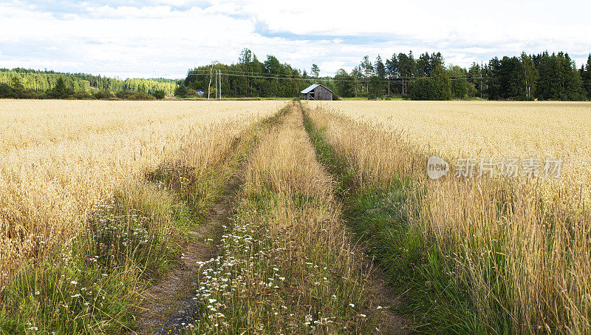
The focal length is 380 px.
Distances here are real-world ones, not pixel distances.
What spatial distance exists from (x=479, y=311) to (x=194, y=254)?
372 centimetres

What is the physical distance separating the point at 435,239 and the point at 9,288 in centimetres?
437

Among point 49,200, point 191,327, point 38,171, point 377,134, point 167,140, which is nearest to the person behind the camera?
point 191,327

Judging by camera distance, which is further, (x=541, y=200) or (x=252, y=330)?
(x=541, y=200)

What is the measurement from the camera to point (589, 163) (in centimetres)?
558

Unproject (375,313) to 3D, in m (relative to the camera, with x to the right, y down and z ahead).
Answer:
(0.81, 1.47, 3.83)

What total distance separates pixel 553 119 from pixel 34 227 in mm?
23952

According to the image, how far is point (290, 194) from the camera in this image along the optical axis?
286 inches

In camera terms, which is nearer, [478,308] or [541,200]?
[478,308]

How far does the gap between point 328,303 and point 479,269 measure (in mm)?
1481

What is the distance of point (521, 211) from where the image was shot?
147 inches

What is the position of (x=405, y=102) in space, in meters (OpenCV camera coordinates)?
(21.49, -12.65, 74.12)

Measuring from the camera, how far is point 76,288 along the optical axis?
3621mm

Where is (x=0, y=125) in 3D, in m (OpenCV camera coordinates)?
(-13.03, -1.86, 16.81)

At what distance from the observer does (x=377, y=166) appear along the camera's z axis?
319 inches

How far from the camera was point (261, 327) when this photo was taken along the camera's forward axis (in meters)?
3.00

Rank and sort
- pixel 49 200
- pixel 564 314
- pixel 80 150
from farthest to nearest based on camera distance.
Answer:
pixel 80 150
pixel 49 200
pixel 564 314

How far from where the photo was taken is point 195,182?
7.63 metres

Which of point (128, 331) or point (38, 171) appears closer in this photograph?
point (128, 331)

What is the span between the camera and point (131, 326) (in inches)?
142

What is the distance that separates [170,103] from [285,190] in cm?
5577

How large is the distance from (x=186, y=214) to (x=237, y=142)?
7947 millimetres

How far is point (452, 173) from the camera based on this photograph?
681 centimetres
